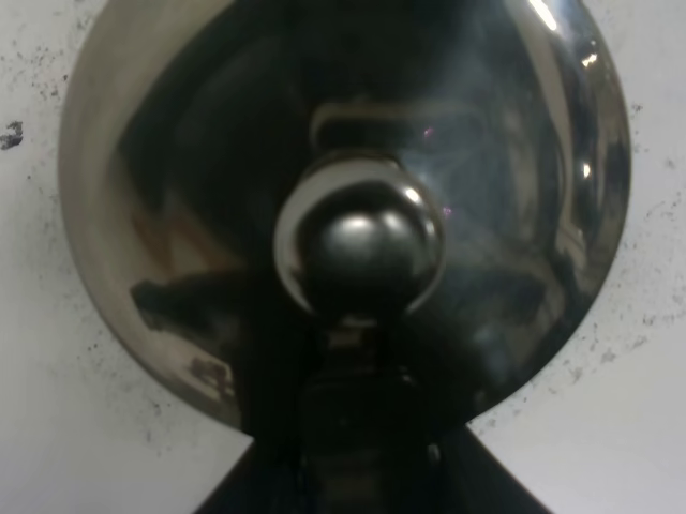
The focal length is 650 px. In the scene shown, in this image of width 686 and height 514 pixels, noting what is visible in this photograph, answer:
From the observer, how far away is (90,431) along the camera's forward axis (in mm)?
177

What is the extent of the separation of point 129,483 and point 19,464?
0.031m

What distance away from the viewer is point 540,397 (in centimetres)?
17.2

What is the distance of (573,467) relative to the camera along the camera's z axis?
17.1 cm

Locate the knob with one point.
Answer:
(364,252)

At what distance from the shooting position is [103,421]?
0.581 feet

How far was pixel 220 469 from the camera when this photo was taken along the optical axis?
0.175 metres

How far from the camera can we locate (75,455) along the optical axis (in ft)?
0.581

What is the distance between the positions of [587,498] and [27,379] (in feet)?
0.498

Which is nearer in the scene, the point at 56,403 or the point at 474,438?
the point at 474,438

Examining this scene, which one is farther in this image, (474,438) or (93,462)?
(93,462)

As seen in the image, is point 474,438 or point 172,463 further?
point 172,463

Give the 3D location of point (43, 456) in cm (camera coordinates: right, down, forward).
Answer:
(-8.2, 5.4, 17.7)

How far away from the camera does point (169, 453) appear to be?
17.6 cm

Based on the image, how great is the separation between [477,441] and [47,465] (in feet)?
0.426

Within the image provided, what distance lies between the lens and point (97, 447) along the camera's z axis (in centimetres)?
17.7

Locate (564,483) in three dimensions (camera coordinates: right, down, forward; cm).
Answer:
(5.6, 5.8, 17.0)

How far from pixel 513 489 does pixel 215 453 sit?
0.107 m
